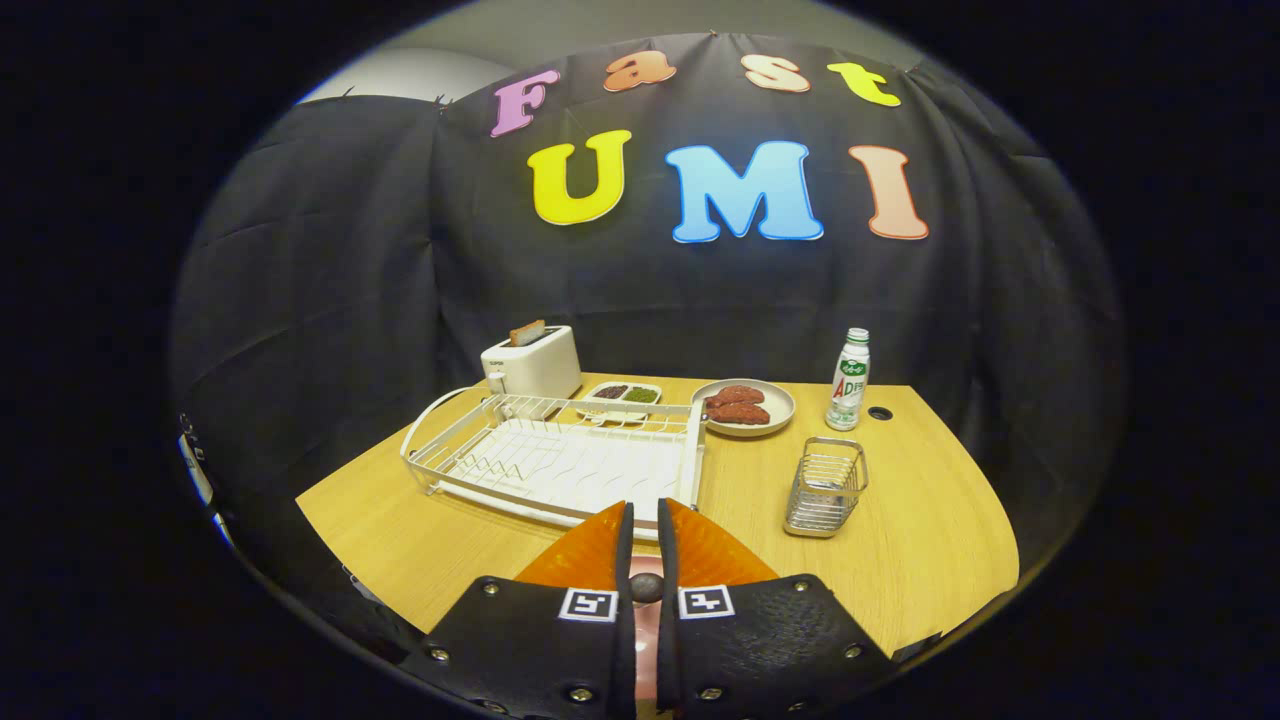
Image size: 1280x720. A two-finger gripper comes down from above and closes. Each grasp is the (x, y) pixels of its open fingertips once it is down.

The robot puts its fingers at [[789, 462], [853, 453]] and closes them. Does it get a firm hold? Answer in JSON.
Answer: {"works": true}

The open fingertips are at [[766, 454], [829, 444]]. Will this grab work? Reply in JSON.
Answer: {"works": false, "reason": "slips"}

